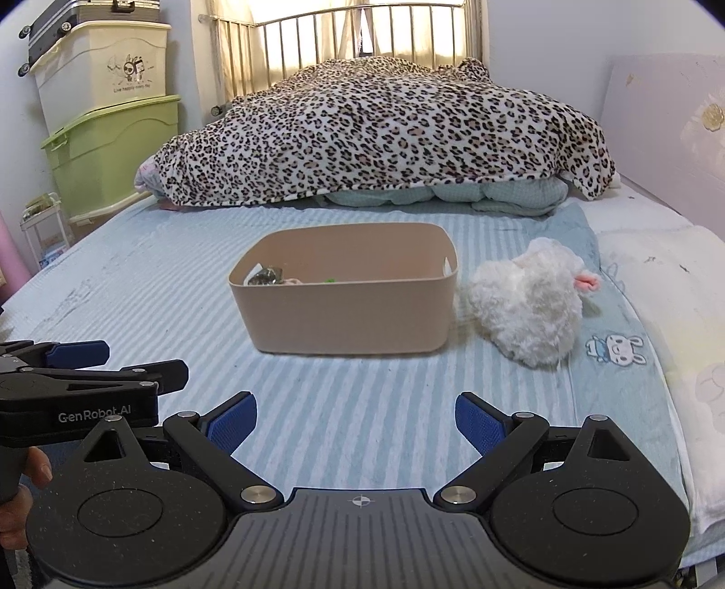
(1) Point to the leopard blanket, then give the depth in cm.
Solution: (385, 136), 77.1 cm
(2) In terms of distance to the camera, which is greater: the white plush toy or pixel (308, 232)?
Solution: Pixel (308, 232).
